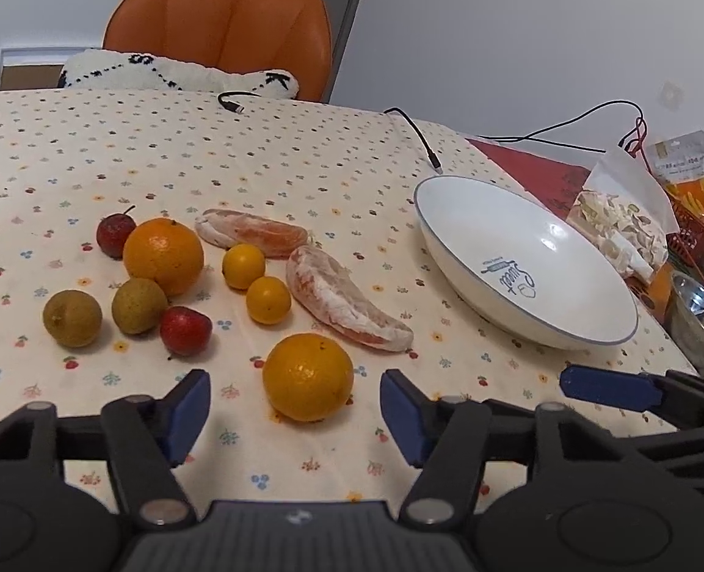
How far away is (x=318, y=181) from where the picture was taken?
0.381 meters

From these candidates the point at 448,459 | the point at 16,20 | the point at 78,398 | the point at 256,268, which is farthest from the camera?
the point at 16,20

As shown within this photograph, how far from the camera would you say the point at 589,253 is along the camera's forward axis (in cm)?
38.2

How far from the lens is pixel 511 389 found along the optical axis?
256 mm

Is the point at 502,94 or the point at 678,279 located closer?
the point at 678,279

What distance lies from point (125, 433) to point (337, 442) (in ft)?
0.408

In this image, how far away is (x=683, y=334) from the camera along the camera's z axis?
0.362m

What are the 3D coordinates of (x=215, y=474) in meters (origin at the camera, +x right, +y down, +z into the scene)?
(-0.051, 0.074, 0.160)

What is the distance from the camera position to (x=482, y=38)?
3.773 ft

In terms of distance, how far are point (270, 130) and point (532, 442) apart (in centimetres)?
42.2

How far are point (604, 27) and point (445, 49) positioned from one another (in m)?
0.568

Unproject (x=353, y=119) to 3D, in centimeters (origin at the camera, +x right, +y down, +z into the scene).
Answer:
(0.6, -21.7, 56.6)

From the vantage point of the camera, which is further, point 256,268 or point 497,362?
point 497,362

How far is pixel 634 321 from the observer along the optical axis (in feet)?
0.977

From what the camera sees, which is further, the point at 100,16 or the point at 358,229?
the point at 100,16

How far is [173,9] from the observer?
75.8cm

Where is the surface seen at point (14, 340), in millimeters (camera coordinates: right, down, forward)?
(-154, 27, 165)

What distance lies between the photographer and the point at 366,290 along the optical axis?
11.19 inches

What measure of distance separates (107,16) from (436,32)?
1.144 m

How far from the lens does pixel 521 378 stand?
0.267 meters

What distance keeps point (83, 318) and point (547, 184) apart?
668 millimetres

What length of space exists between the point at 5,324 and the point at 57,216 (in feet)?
0.318

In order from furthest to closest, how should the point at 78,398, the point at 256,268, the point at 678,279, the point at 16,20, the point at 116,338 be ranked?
the point at 16,20 > the point at 678,279 > the point at 256,268 > the point at 116,338 > the point at 78,398
